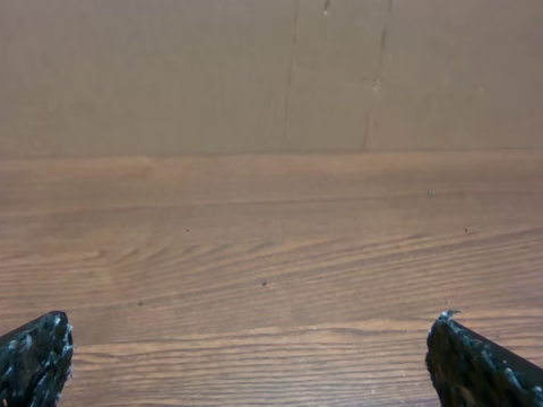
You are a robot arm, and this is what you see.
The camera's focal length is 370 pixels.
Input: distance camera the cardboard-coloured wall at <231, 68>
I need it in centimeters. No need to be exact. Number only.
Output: 56
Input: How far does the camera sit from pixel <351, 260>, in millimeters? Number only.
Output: 391
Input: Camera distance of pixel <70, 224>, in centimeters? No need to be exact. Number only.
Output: 42
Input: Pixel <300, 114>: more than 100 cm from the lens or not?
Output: No.
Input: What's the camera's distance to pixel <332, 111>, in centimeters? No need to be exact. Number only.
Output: 62
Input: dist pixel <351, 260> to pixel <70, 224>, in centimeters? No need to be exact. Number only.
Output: 32
